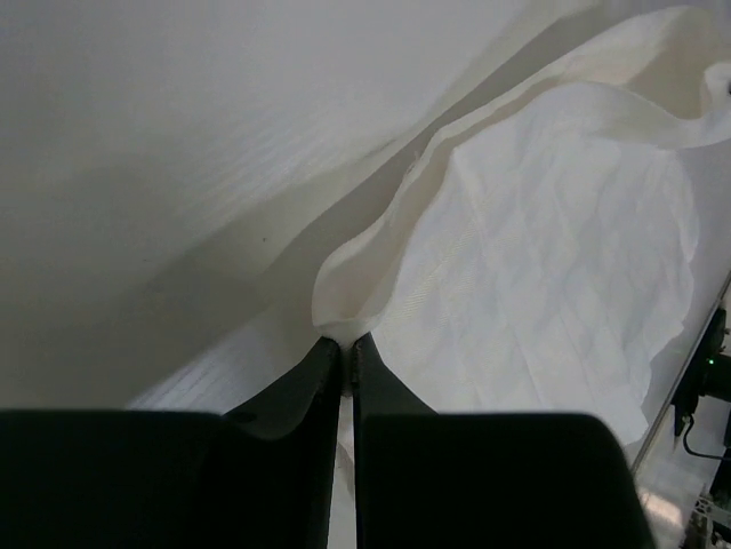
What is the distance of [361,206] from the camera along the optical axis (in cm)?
17.3

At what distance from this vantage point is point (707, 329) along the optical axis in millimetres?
633

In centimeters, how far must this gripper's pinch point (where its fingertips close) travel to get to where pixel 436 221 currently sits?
7.1

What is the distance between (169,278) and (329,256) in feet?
0.185

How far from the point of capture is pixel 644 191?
341mm

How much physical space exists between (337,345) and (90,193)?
7.5 cm

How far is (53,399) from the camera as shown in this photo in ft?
0.386

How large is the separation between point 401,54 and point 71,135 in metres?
0.118

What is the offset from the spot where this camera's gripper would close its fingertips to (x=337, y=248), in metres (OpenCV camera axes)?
(-0.004, -0.028, 0.018)

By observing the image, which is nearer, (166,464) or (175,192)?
(166,464)

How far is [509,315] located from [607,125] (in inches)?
4.98

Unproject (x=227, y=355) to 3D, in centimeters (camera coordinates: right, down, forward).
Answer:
(-4.6, 2.5, 14.9)

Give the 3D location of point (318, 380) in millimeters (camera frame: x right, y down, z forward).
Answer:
(-10, 22, 95)

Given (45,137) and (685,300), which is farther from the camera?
(685,300)

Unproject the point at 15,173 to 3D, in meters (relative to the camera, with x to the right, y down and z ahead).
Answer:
(-0.082, -0.025, 0.104)

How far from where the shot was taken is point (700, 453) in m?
0.775

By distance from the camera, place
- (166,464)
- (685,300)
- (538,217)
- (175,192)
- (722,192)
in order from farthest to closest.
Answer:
(722,192) → (685,300) → (538,217) → (175,192) → (166,464)

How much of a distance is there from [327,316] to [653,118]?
223 millimetres

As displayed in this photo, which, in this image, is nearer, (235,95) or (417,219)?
(235,95)

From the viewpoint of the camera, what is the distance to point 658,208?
0.366m

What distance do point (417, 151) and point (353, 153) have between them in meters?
0.034

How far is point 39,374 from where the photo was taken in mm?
115

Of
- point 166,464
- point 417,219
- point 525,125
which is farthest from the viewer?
point 525,125

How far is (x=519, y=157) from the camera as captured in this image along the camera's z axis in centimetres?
22.3

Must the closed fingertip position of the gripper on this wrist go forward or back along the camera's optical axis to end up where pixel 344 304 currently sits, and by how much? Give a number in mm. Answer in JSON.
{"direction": "forward", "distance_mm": 21}

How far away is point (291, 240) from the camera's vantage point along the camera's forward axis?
6.15 inches

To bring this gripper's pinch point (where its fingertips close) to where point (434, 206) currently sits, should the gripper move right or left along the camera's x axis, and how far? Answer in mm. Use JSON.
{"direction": "right", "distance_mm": 36}
